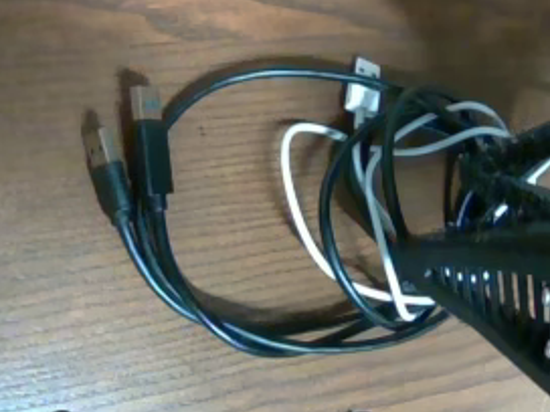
What's the straight distance from the point at (166, 35) over to the point at (304, 85)? (in inches) Answer in JSON.
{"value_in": 2.5}

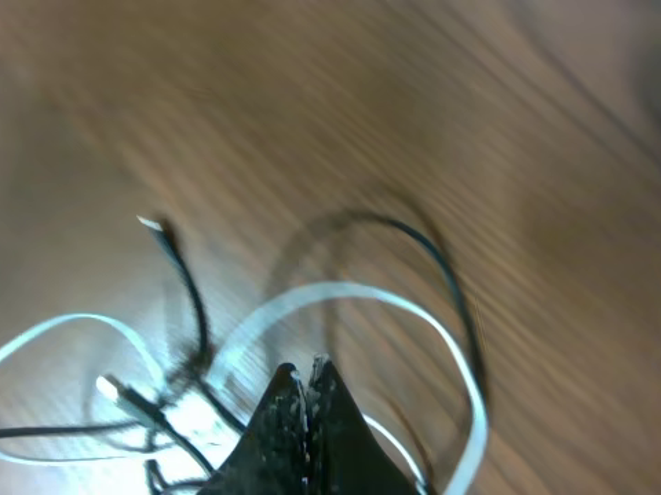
What's the straight distance from the point at (568, 358) over to the point at (448, 336)? (in inches) Answer in JSON.
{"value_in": 2.6}

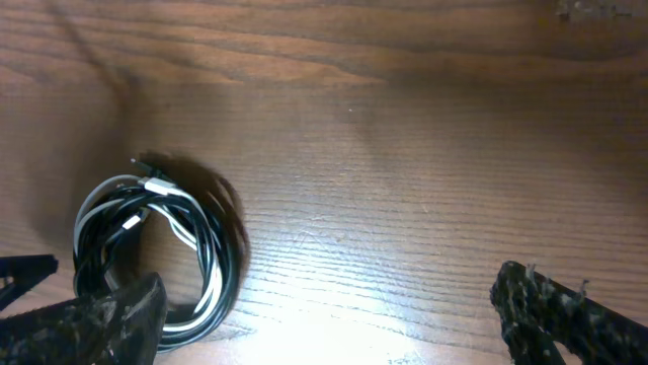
What's the straight distance from the point at (162, 317) over to the point at (352, 171)? (in inches) Answer in JSON.
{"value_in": 5.9}

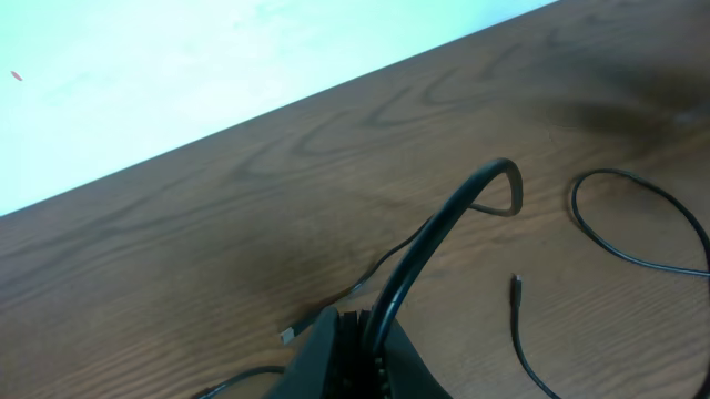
What's the straight distance from the point at (253, 323) over to the point at (472, 339)? (in inches) Answer in JSON.
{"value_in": 8.7}

